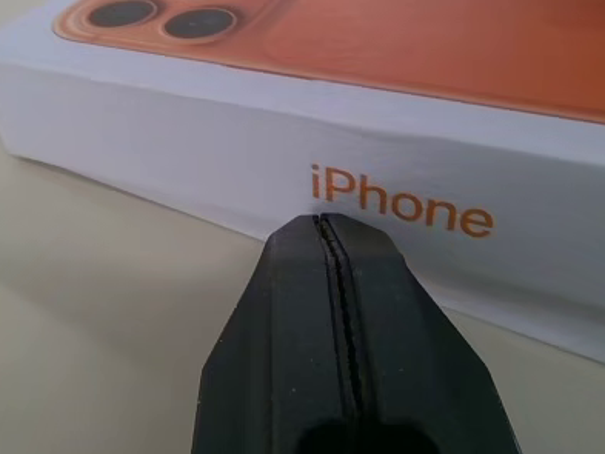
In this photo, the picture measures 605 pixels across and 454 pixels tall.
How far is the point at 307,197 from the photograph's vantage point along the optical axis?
0.326 ft

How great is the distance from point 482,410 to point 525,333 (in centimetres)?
4.2

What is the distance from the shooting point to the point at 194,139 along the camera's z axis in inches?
4.01

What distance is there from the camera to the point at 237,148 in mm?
99

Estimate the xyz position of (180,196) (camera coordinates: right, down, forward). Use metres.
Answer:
(-0.023, -0.006, 0.115)

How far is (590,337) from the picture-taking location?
97 millimetres

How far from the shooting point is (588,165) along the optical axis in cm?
7.8

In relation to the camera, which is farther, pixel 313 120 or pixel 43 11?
pixel 43 11

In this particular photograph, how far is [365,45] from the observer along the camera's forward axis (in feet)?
0.335

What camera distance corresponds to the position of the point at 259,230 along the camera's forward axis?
11.3 centimetres

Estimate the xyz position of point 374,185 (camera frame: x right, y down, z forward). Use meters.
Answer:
(0.011, -0.006, 0.092)

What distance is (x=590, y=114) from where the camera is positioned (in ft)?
0.277

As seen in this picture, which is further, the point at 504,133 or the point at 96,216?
the point at 96,216

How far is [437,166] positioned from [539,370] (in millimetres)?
39

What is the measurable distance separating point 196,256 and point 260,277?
0.039 metres

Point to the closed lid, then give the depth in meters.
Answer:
(417, 154), 0.085 meters

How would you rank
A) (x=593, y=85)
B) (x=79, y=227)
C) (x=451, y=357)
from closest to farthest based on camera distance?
(x=451, y=357) < (x=593, y=85) < (x=79, y=227)

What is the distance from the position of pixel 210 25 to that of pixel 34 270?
0.186 feet
